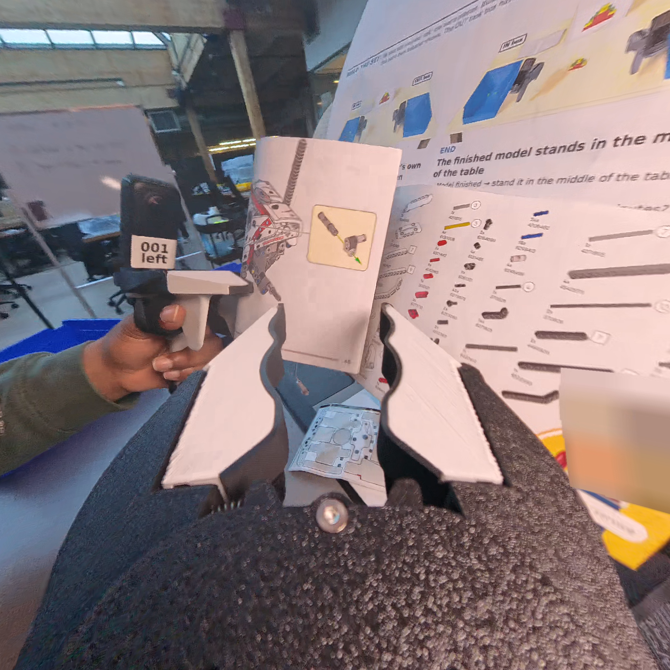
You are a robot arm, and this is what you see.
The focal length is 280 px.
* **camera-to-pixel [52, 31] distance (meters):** 4.26
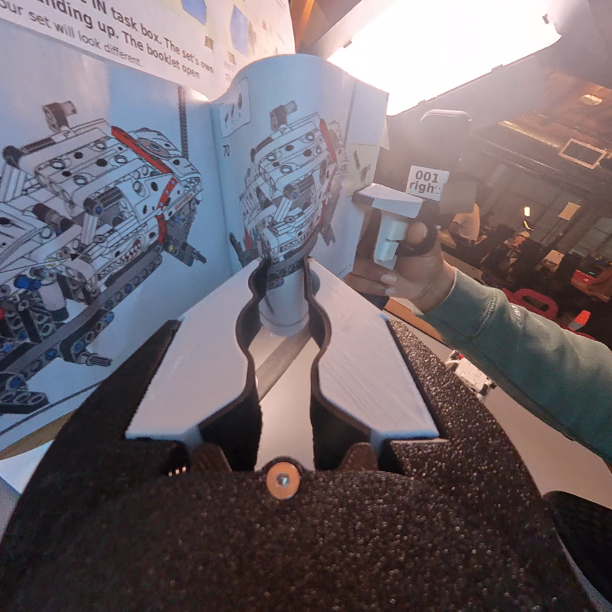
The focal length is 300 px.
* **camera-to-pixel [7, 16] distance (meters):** 0.08
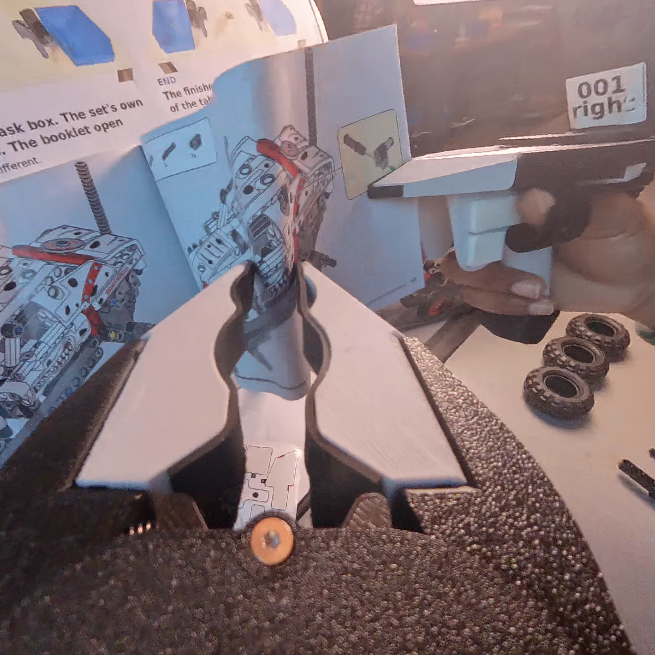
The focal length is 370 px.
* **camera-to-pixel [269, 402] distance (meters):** 0.39
